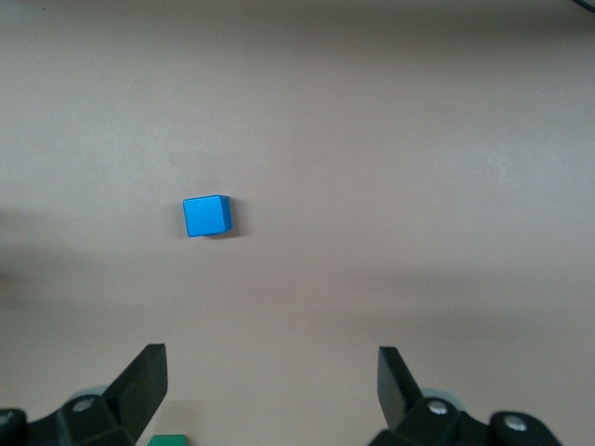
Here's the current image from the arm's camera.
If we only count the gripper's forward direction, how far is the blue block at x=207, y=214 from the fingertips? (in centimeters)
30.0 centimeters
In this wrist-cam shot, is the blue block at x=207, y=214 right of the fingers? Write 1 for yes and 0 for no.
0
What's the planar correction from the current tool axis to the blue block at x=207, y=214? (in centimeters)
10.3 centimeters to the left; 3.8 centimeters up
